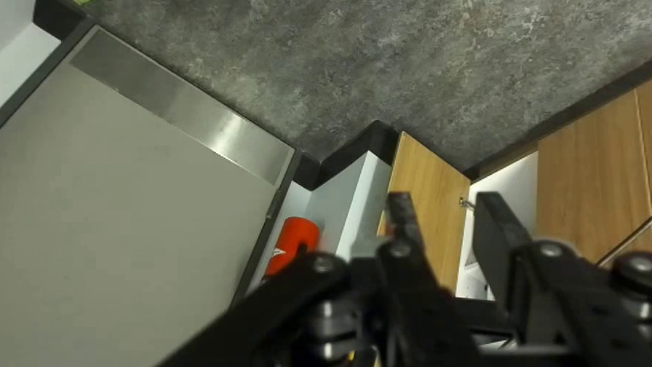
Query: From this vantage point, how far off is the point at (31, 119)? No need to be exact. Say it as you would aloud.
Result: One hundred seventy-seven centimetres.
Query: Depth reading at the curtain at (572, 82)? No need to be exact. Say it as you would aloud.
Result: Not found.
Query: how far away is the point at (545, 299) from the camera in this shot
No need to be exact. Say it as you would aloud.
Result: Eleven centimetres.
